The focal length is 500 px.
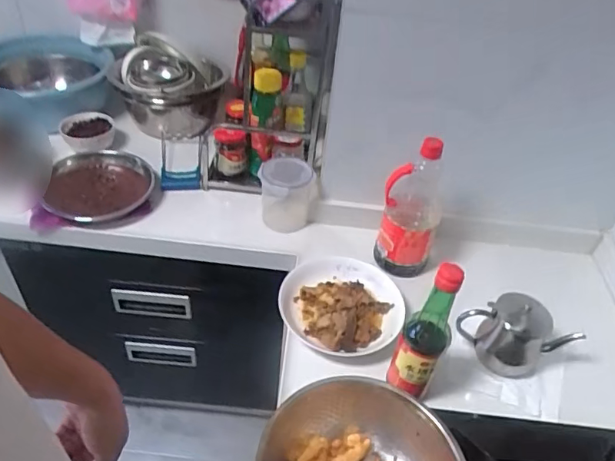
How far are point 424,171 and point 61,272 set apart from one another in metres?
0.826

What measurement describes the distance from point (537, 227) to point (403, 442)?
601mm

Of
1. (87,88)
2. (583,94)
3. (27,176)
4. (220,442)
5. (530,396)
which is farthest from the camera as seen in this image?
(220,442)

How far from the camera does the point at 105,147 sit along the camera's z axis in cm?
112.4

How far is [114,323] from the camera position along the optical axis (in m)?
1.225

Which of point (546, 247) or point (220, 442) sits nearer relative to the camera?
point (546, 247)

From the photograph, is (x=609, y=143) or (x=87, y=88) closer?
(x=609, y=143)

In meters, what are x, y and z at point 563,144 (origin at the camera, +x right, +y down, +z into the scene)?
(0.494, -0.167, 0.970)

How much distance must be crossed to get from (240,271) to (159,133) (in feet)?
1.431

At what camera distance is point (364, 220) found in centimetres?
102.8

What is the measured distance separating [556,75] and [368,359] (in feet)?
1.822

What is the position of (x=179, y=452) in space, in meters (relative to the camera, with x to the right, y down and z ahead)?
(-0.378, 0.658, 1.484)

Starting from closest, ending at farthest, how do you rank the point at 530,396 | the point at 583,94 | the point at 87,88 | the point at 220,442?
the point at 530,396
the point at 583,94
the point at 87,88
the point at 220,442

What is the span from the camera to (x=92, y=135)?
1139 millimetres

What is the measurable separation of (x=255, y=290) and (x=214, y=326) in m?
0.206

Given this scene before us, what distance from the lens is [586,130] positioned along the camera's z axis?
3.026 feet

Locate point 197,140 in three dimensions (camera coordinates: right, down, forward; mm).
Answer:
(-265, -216, 1209)

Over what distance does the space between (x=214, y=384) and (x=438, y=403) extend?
761 millimetres

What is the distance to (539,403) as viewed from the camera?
0.749 metres

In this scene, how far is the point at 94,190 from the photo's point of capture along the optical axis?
100.9 cm

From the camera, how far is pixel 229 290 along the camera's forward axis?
3.559 feet

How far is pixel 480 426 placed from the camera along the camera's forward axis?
2.385ft

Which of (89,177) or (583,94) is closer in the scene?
(583,94)
